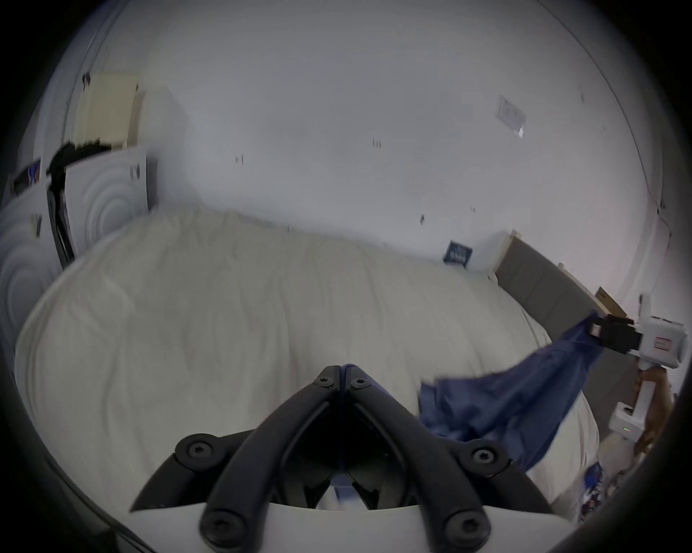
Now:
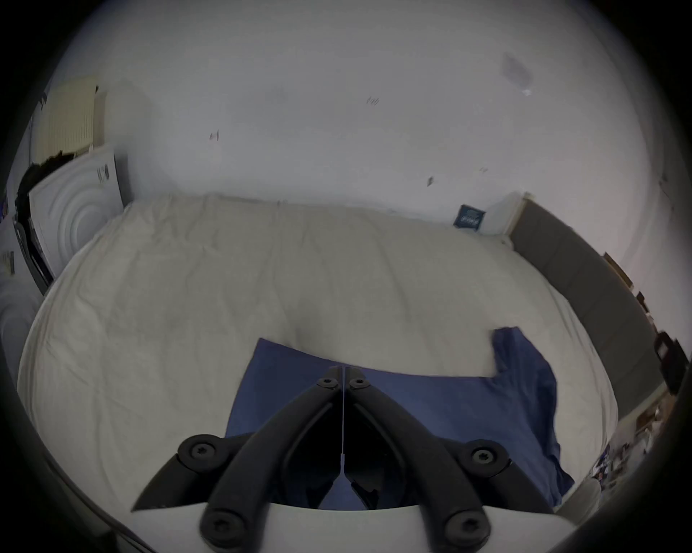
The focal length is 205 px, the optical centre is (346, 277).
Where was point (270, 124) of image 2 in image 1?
[288, 159]
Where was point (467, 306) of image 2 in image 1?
[436, 324]
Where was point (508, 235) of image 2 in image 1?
[494, 271]
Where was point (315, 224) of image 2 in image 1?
[317, 249]
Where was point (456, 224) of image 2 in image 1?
[445, 259]
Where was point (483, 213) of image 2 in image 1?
[471, 250]
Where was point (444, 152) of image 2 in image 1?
[435, 194]
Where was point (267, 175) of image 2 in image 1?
[280, 203]
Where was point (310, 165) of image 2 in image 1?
[318, 199]
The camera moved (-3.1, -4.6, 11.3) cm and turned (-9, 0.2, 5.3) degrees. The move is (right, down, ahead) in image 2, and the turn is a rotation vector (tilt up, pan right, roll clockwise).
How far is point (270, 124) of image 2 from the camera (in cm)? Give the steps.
In image 1: (288, 159)
Lens distortion: too large to triangulate
Estimated depth ≈ 62.7 cm
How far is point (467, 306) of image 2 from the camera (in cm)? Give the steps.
In image 1: (436, 324)
Lens distortion: too large to triangulate
Estimated depth ≈ 44.9 cm
